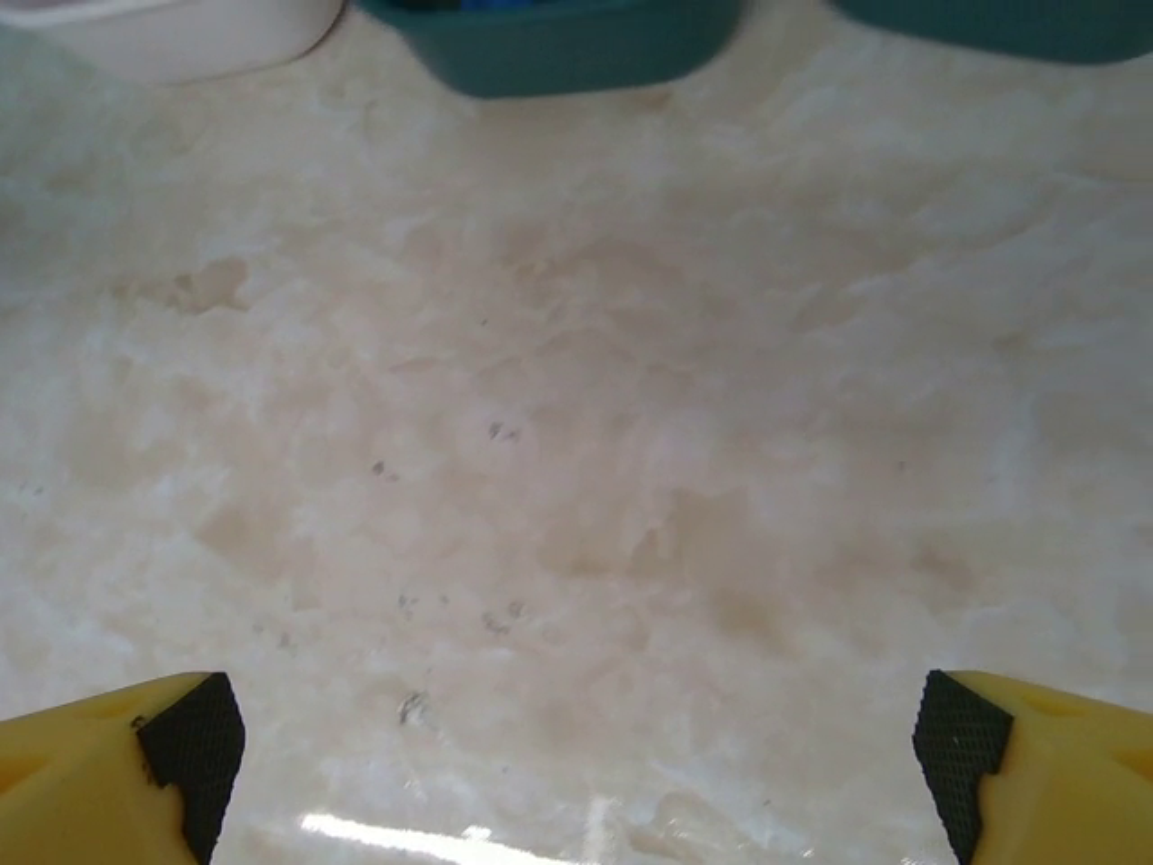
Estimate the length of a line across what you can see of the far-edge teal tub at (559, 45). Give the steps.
True size ~ 12.4 cm
Edge pixels: (411, 48), (721, 48)
Size in pixels = 721 - 411 = 310 px
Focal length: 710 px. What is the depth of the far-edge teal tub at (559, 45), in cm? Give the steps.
Distance = focal length * true size / size in pixels = 710 * 12.4 / 310 = 28.4 cm
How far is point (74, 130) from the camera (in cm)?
36.5
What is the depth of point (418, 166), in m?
0.316
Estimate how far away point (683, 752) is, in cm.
25.3
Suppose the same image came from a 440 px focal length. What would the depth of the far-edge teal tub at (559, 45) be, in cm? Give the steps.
Distance = focal length * true size / size in pixels = 440 * 12.4 / 310 = 17.6 cm
